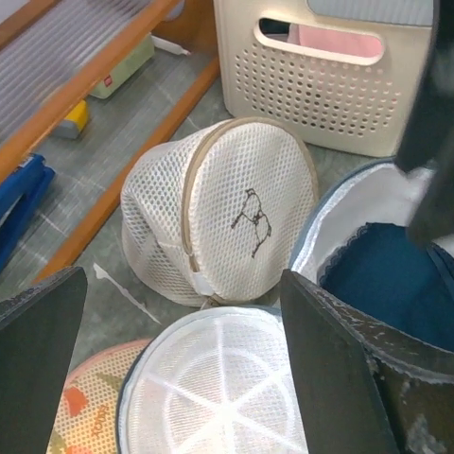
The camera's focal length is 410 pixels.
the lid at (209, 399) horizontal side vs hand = right
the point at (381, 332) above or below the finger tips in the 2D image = below
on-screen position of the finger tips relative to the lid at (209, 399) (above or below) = above
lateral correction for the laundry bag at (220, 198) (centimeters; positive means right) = +2.2
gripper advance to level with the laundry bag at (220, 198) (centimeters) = 13.5
